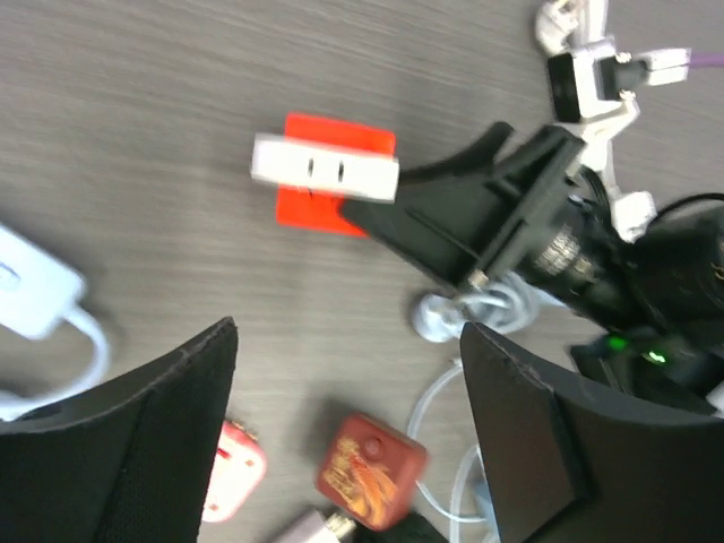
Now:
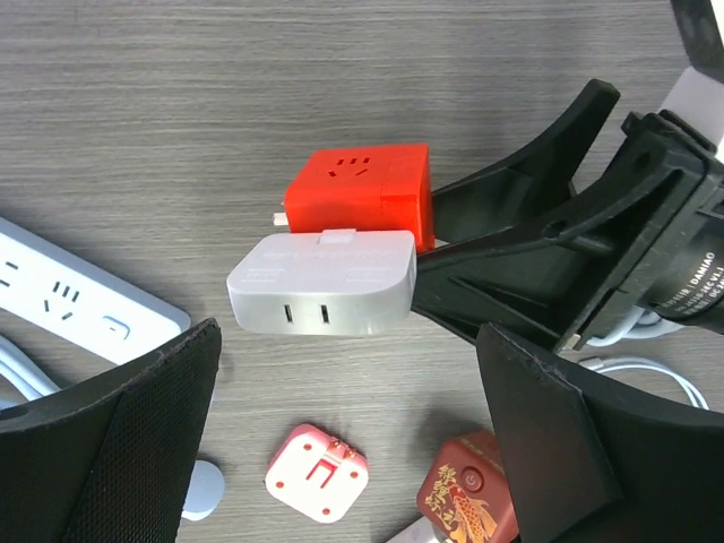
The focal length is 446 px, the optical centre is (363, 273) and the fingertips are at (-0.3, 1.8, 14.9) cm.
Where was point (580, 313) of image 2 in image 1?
[485, 251]
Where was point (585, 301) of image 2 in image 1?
[490, 239]
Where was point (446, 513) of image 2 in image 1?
[346, 486]
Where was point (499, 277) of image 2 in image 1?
[438, 213]
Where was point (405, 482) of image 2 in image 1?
[297, 477]
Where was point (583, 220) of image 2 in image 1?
[507, 165]
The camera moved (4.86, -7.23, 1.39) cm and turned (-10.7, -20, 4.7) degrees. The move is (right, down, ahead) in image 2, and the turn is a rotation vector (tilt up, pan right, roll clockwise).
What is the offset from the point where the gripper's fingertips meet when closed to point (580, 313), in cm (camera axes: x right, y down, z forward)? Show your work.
In image 1: (485, 251)
Lens distortion: small
Without the rotation = (485, 251) rotated by (10.7, 20, -4.7) degrees = (680, 133)
Disparity in y = 133 - 313 = -180 px
Pixels from centre = 133 - 273 = -140 px
Depth = (focal length * move down - pixels from centre * move ahead) / disparity = (446 * (-7.23) - (-140) * 1.39) / (-180) = (-3224.58 - (-194.6)) / (-180) = -3029.98 / (-180) = 16.8 cm
Right of the camera = (x - centre x) * depth / focal length = (580 - 363) * 16.8 / 446 = 8.2 cm
Down from the camera = (y - centre y) * depth / focal length = (313 - 273) * 16.8 / 446 = 1.5 cm
Offset = (right, down, depth) - fingertips = (8.2, 1.5, 16.8) - (-0.3, 1.8, 14.9) = (8.5, -0.3, 1.9) cm
Would closing now pinch that exact spot? no
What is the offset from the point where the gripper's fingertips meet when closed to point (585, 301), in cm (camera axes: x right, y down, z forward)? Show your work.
In image 1: (490, 239)
Lens distortion: small
Without the rotation = (490, 239) rotated by (10.7, 20, -4.7) degrees = (688, 117)
Disparity in y = 117 - 301 = -184 px
Pixels from centre = 117 - 273 = -156 px
Depth = (focal length * move down - pixels from centre * move ahead) / disparity = (446 * (-7.23) - (-156) * 1.39) / (-184) = (-3224.58 - (-216.84)) / (-184) = -3007.74 / (-184) = 16.3 cm
Right of the camera = (x - centre x) * depth / focal length = (585 - 363) * 16.3 / 446 = 8.1 cm
Down from the camera = (y - centre y) * depth / focal length = (301 - 273) * 16.3 / 446 = 1.0 cm
Offset = (right, down, depth) - fingertips = (8.1, 1.0, 16.3) - (-0.3, 1.8, 14.9) = (8.4, -0.8, 1.4) cm
Would closing now pinch that exact spot? no
